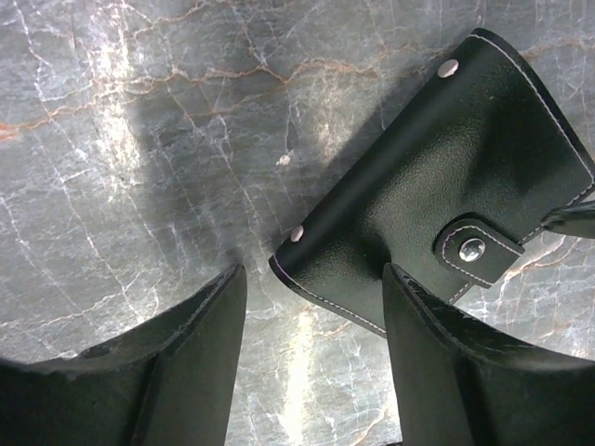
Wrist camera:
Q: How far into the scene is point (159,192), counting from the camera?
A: About 135 millimetres.
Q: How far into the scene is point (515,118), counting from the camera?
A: About 126 millimetres.
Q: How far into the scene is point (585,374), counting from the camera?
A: About 39 millimetres.
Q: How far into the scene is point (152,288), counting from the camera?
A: About 150 millimetres.
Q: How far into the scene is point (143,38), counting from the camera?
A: About 115 millimetres.
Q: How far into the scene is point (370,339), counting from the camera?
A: About 183 millimetres.
